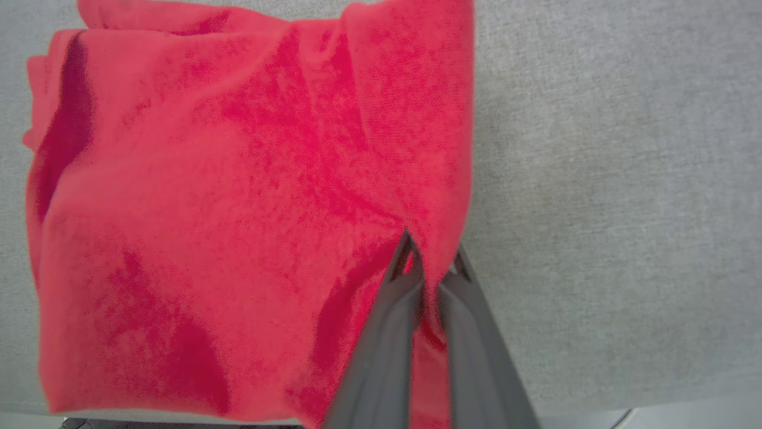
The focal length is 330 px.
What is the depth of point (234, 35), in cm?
13.4
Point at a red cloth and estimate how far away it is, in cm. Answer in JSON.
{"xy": [248, 139], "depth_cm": 13.3}
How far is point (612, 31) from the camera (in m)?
0.140
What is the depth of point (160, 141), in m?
0.141
